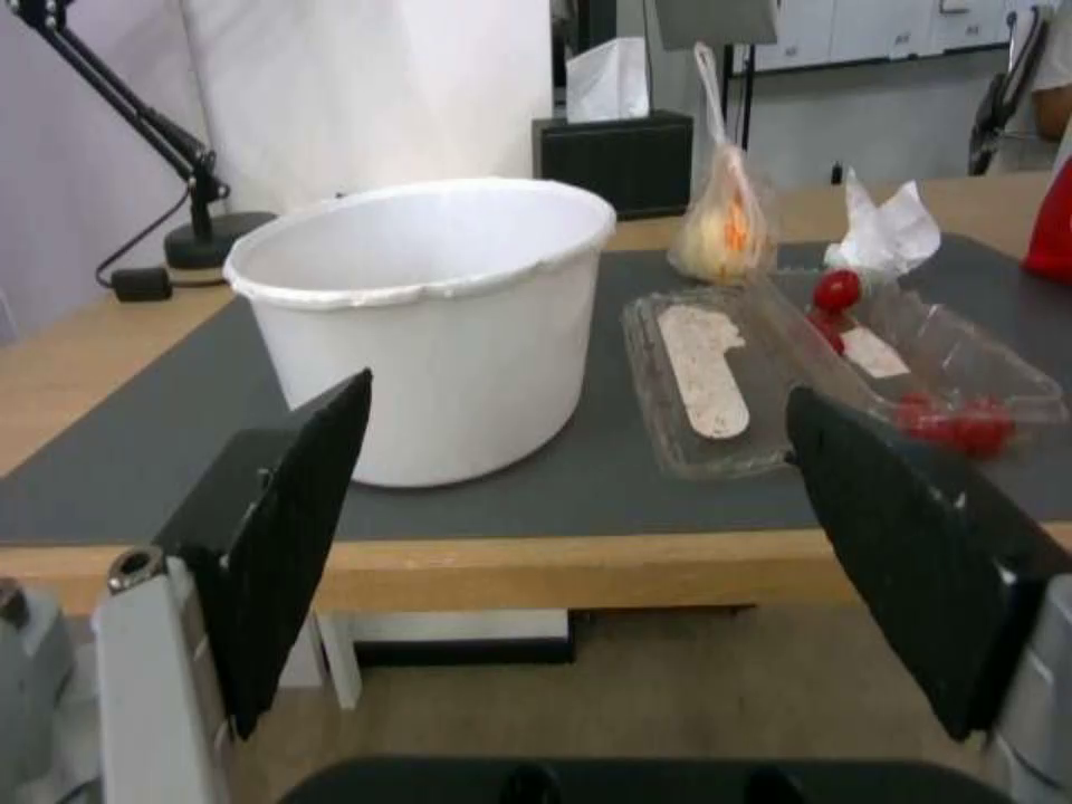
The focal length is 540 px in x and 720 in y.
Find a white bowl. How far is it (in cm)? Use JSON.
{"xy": [444, 286], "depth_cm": 23.9}
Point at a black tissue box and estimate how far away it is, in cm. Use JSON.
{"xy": [634, 163], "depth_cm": 69.1}
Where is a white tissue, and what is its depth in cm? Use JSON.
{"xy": [895, 236], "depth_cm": 45.8}
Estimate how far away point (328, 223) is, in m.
0.39
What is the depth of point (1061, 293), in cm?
44.2
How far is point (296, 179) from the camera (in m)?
0.87
